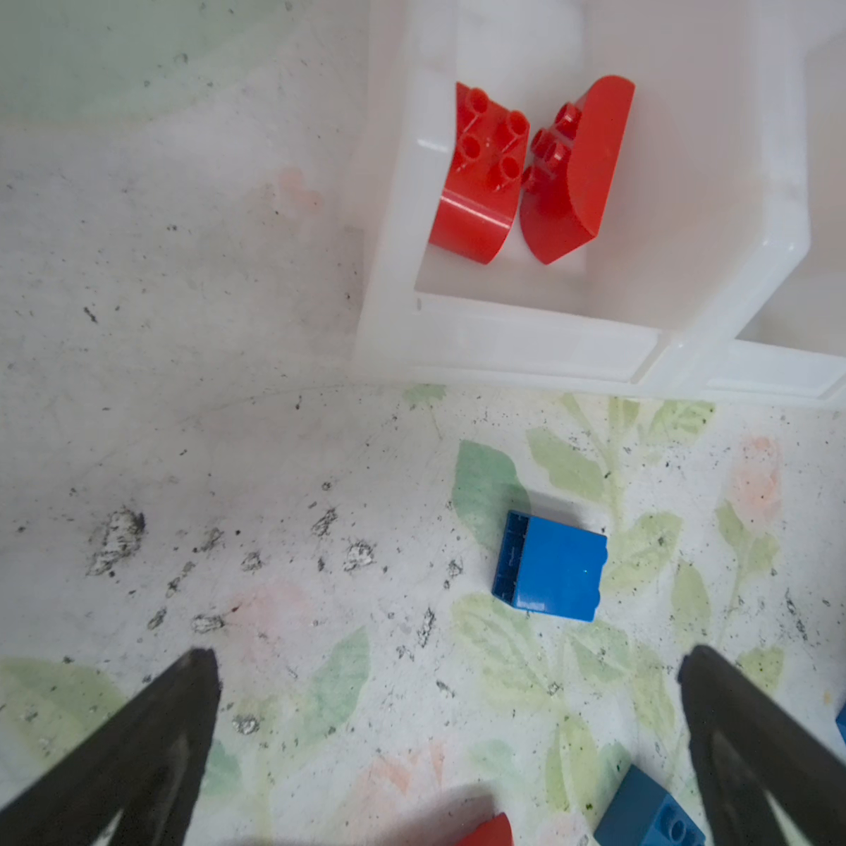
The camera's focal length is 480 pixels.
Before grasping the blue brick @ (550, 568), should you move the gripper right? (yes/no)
Yes.
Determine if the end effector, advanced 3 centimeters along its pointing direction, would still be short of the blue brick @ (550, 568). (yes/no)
Yes.
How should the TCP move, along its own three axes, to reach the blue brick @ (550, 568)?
Right by 3.5 centimeters, down by 3.8 centimeters, forward by 6.7 centimeters.
